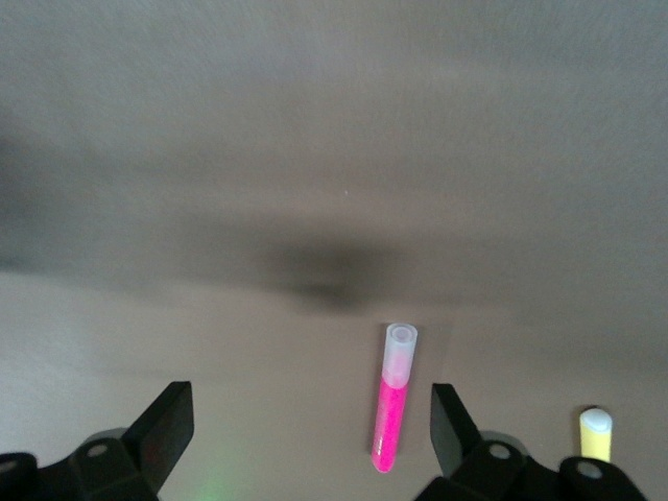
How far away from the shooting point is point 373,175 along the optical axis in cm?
15.7

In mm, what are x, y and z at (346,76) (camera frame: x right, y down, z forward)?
(3, -61, 137)

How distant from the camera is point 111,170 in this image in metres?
0.166

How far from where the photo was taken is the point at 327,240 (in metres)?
0.177

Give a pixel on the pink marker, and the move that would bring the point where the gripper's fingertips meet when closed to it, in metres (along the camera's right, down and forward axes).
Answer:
[389, 399], offset (0.040, 0.018, 0.060)

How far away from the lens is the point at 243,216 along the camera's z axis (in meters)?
0.174

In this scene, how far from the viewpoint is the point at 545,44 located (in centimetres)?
12.6

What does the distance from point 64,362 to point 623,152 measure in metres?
0.306

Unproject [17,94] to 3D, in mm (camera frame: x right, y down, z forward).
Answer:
(-119, -60, 150)

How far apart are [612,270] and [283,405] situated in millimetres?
192

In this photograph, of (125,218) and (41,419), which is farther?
(41,419)

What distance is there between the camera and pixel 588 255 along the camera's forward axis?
6.69 inches

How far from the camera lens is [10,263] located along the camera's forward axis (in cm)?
20.1

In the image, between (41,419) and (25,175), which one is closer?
(25,175)

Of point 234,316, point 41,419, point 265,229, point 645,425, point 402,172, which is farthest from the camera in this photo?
point 41,419

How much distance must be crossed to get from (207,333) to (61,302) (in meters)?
0.079

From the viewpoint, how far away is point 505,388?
8.84 inches

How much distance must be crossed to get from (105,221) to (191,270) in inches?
1.69
